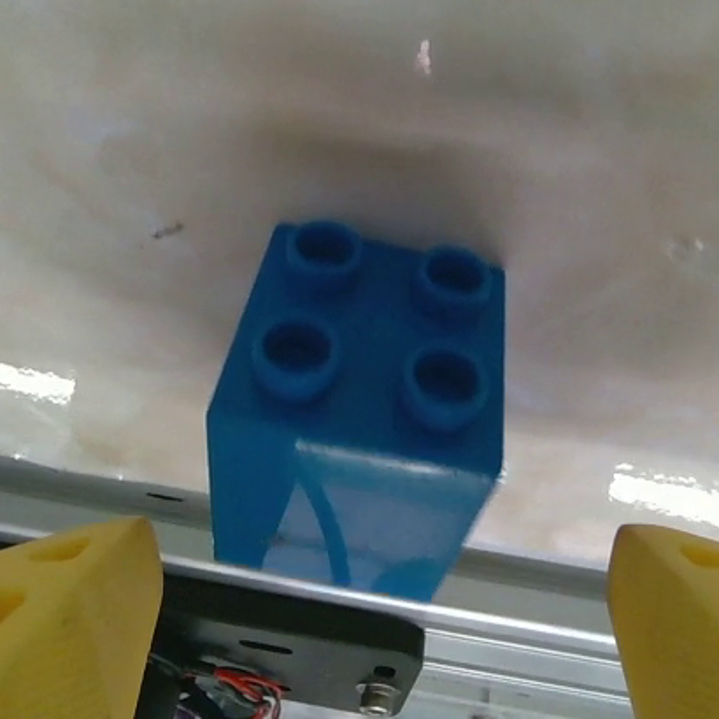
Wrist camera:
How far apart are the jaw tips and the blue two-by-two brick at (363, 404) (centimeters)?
2.9 centimeters.
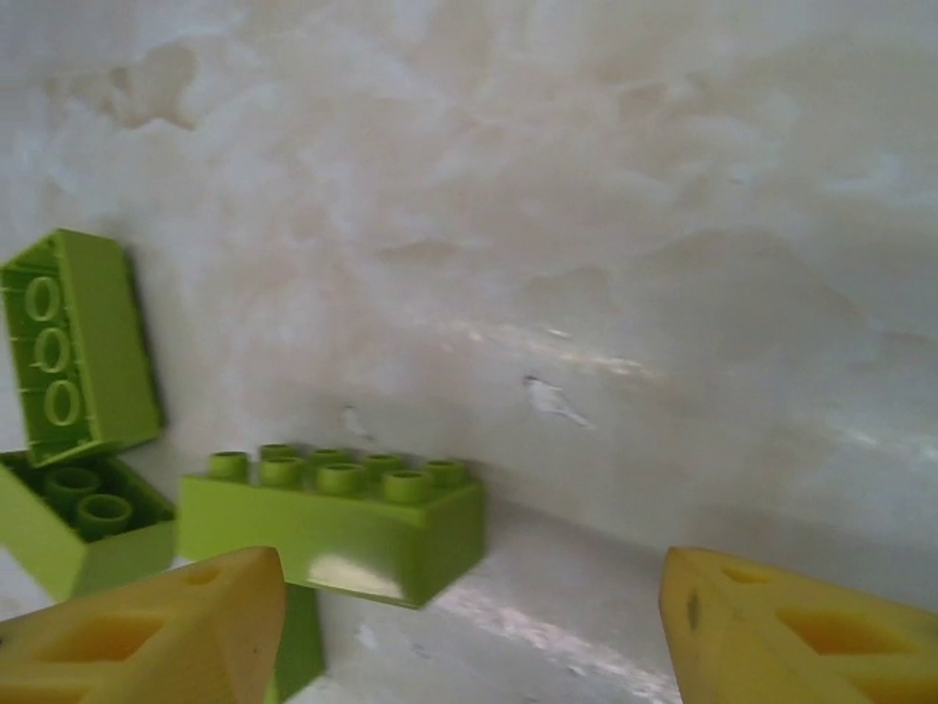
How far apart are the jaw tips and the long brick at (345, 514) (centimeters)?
3.2 centimeters.
